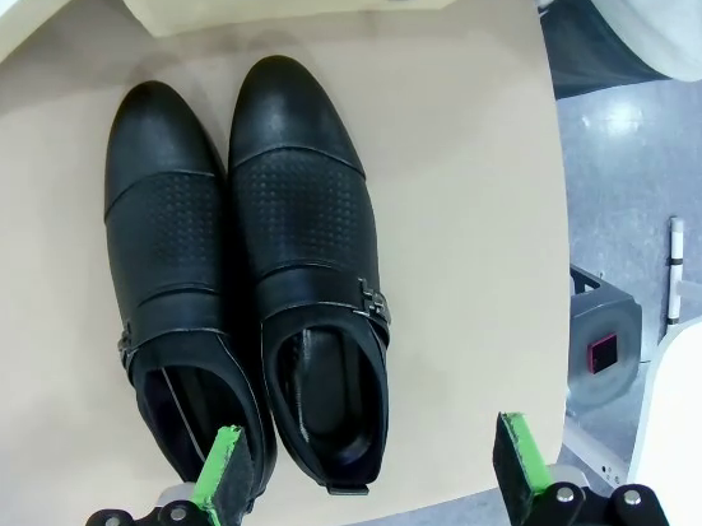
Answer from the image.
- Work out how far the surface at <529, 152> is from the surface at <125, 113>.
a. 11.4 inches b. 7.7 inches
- a.
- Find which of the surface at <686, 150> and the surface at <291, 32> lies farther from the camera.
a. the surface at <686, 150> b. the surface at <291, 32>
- a.
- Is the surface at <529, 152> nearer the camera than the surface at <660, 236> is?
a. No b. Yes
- b.
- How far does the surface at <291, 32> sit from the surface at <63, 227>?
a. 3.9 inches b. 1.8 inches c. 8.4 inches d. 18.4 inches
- c.
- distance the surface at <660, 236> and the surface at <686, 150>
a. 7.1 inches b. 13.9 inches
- b.
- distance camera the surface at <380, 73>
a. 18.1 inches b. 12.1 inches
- b.
